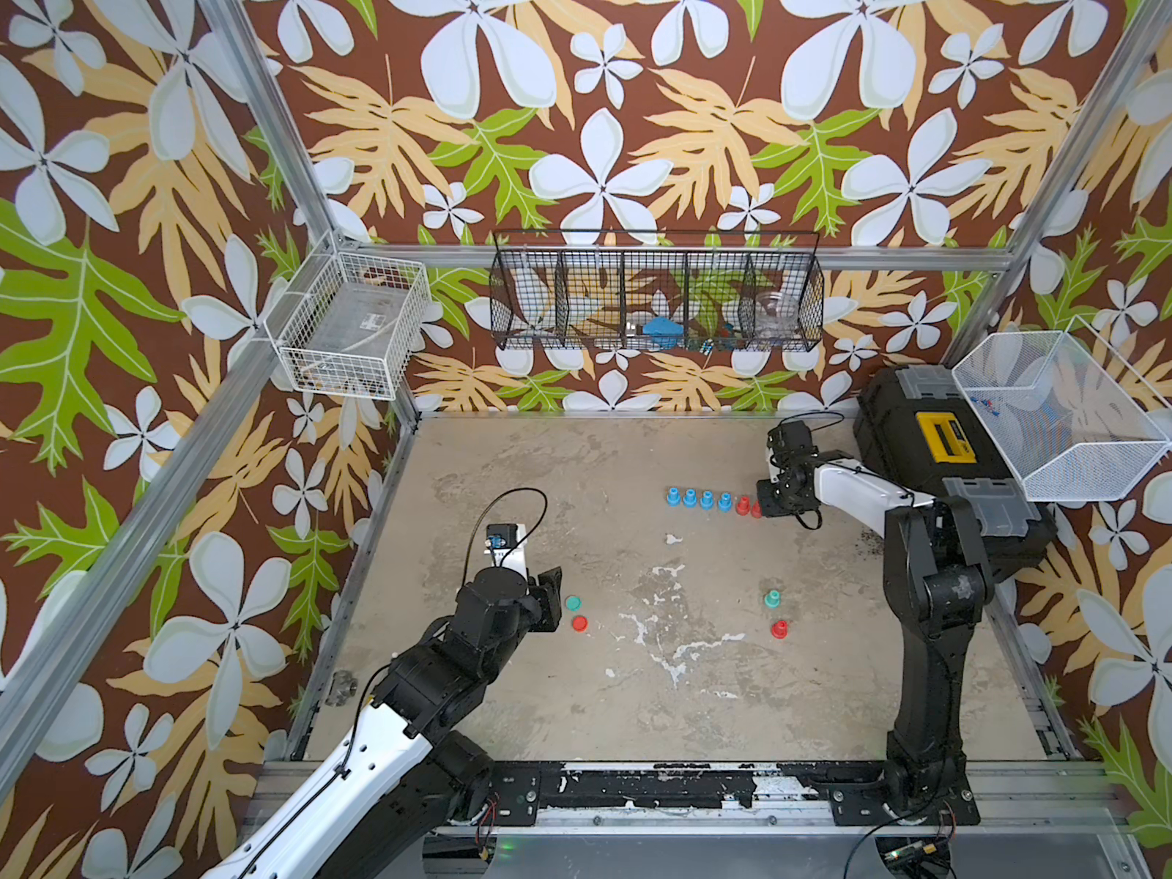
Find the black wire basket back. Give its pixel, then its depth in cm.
(574, 291), 100.2 cm
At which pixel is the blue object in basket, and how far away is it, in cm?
(662, 331), 96.4 cm
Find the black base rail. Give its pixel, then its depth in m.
(843, 793), 0.757 m
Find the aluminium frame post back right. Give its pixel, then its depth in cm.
(1030, 239), 91.1 cm
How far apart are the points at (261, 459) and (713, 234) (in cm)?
79.6
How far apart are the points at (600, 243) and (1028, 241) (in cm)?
73.4
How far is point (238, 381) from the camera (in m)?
0.699
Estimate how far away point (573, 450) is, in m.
1.179
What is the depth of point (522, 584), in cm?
57.4
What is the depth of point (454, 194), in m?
0.885
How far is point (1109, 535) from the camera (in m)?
0.766
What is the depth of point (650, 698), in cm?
84.5
